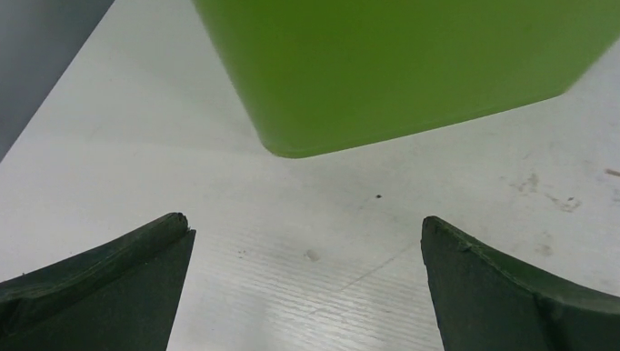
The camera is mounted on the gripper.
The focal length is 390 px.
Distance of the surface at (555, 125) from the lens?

256 millimetres

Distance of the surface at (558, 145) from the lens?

250 millimetres

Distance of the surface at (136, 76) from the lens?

302 millimetres

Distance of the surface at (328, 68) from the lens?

183 millimetres

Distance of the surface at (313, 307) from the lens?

219 millimetres

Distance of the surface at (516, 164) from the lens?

246 millimetres

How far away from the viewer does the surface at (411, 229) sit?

234 millimetres

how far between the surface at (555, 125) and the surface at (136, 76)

302 millimetres

